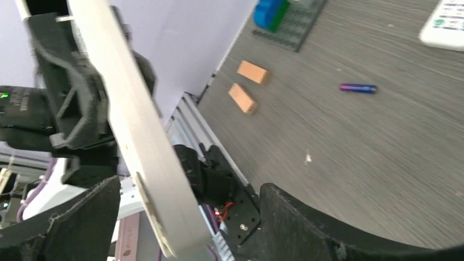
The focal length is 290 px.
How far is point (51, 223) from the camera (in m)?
0.09
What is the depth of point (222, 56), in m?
0.71
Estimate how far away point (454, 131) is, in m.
0.28
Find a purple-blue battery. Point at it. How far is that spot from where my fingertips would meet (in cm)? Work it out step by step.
Where the fingertips would meet: at (188, 187), depth ≈ 14.9 cm
Purple-blue battery: at (347, 87), depth ≈ 37.3 cm
Forward = object depth − fingertip depth = 37.3 − 14.9 = 22.4 cm
Right of the fingertips ≈ 19.9 cm
Down from the fingertips ≈ -10.3 cm
Distance = √(forward² + right² + down²) = √(22.4² + 19.9² + (-10.3)²) = 31.7 cm
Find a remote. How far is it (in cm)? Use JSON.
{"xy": [450, 30], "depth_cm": 28.0}
